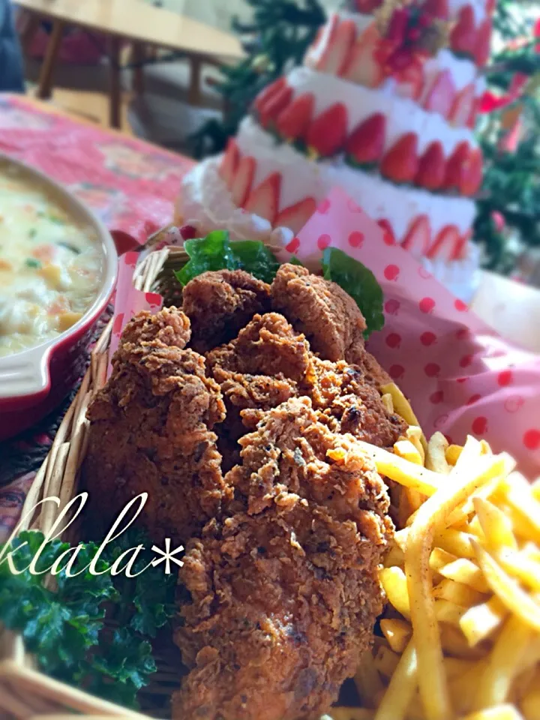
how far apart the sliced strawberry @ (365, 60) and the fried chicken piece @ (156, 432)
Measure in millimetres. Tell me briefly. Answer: ~400 millimeters
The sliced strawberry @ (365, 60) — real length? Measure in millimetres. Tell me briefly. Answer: 40 millimeters, roughly.
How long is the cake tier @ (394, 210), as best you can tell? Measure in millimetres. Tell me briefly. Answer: Somewhere around 212 millimeters.
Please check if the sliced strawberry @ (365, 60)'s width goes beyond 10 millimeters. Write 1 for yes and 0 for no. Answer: 1
